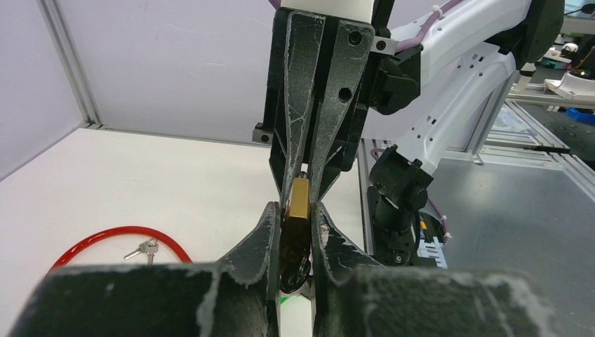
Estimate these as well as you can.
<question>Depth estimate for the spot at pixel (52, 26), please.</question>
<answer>0.678 m</answer>
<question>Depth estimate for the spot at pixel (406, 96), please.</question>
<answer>0.306 m</answer>
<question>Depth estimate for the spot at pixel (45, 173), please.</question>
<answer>0.609 m</answer>
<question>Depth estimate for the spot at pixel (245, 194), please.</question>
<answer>0.597 m</answer>
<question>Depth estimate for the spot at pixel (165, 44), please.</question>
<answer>0.700 m</answer>
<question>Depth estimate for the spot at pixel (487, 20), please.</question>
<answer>0.346 m</answer>
